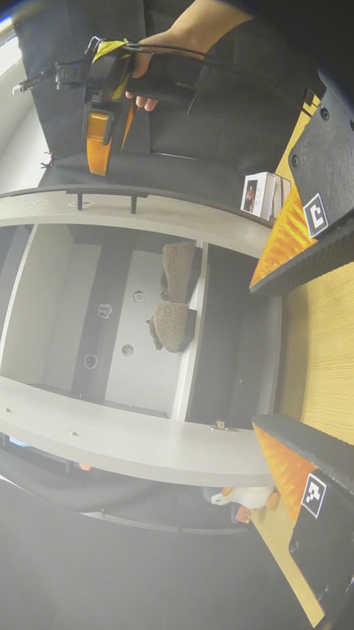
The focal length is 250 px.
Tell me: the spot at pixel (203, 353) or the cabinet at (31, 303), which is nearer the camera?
The cabinet at (31, 303).
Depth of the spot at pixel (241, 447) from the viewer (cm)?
30.8 cm.
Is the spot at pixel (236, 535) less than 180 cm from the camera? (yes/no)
Yes.
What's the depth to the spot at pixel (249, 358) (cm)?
60.6 cm.
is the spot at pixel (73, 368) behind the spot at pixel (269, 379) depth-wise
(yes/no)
Yes.
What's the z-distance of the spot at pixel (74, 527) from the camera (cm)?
61.7 cm.
